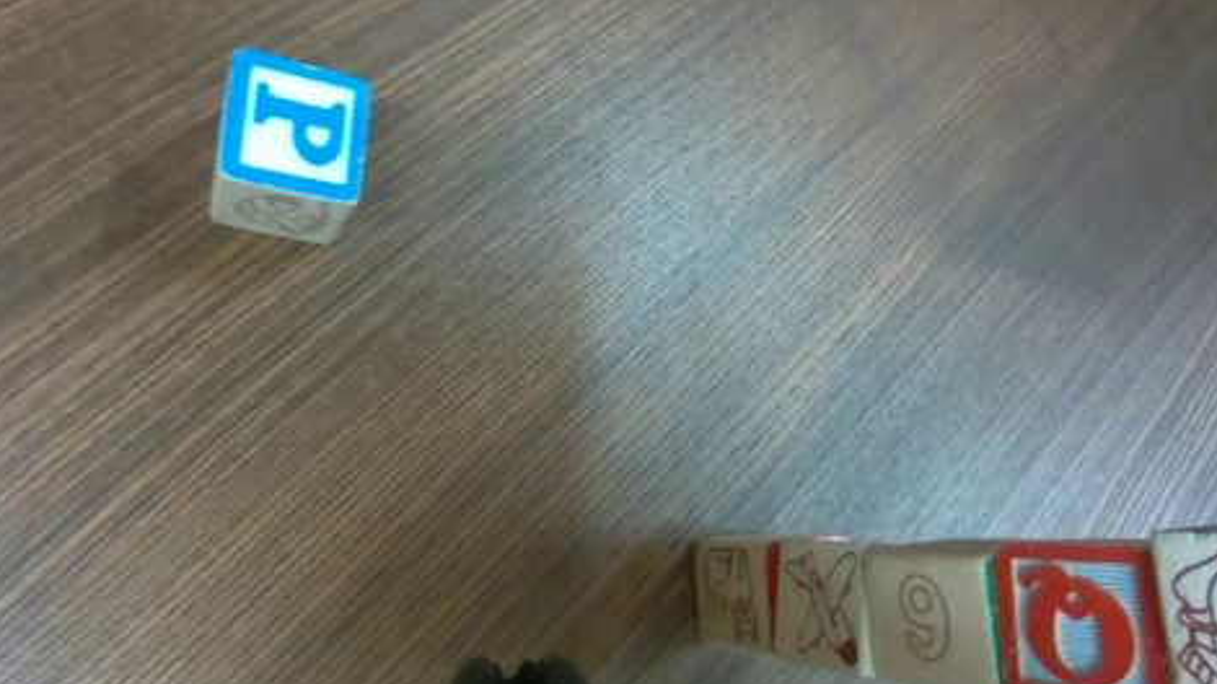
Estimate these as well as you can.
range to the white cube near (x=291, y=167): 17.8 centimeters
the white cube near (x=291, y=167) measured width: 3.0 centimeters
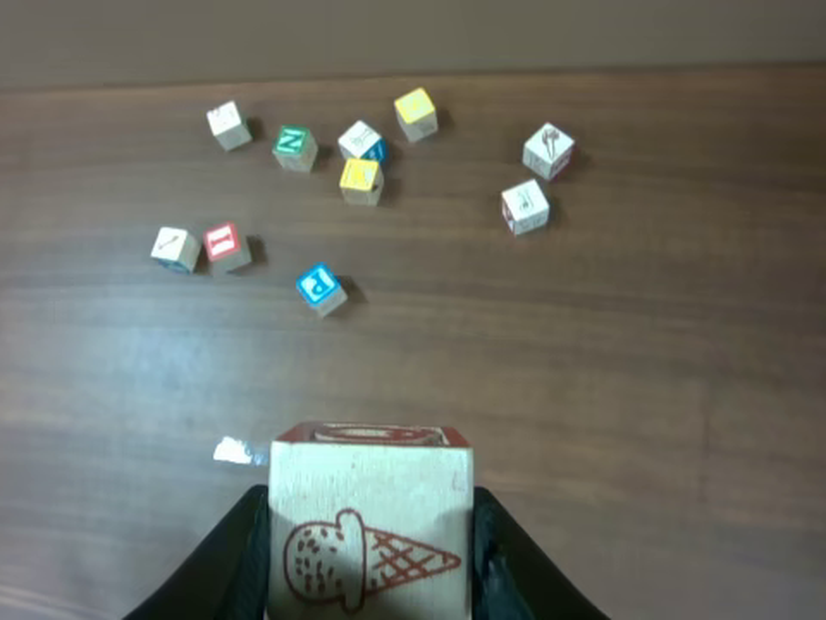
range to the yellow-topped cube near (x=415, y=105): 51.4 centimeters
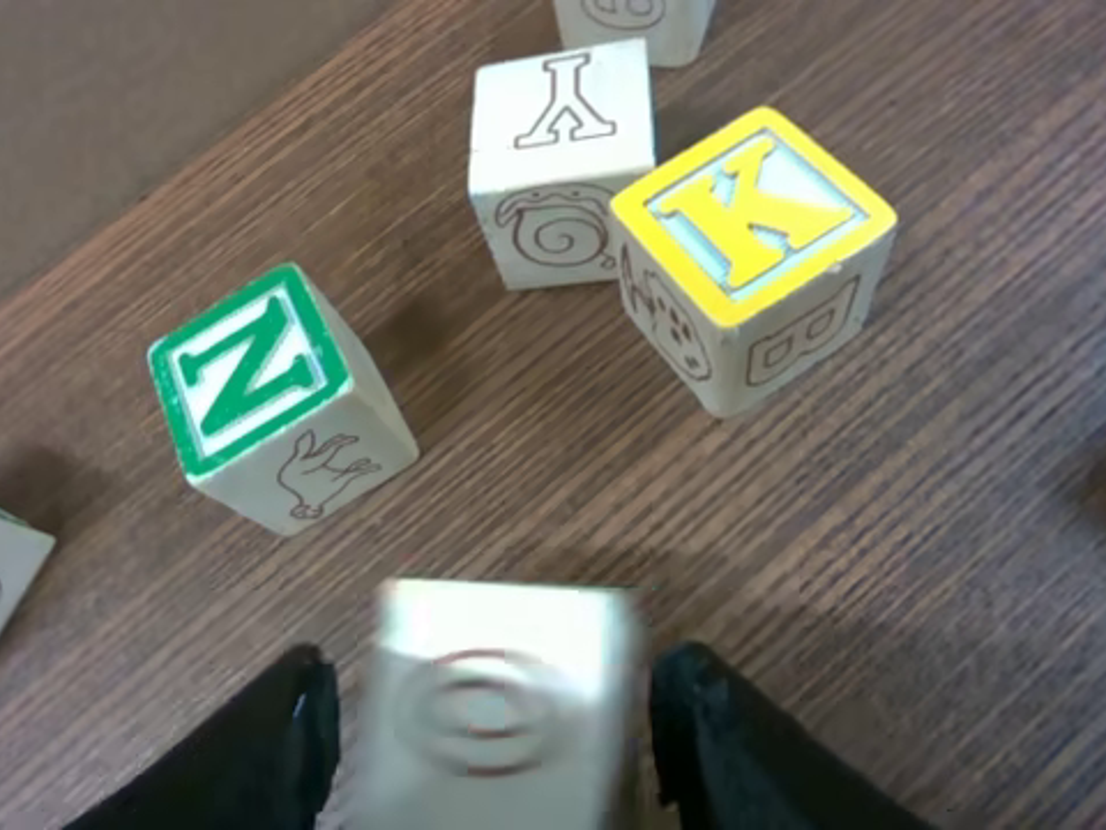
range to the white cube near (x=563, y=104): 12.6 centimeters
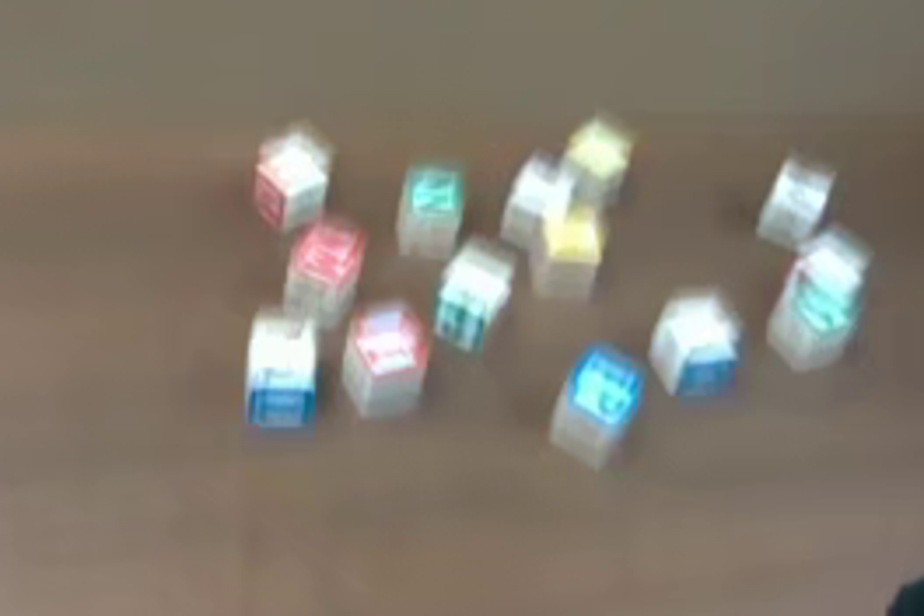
range to the white cube near (x=701, y=334): 57.2 centimeters
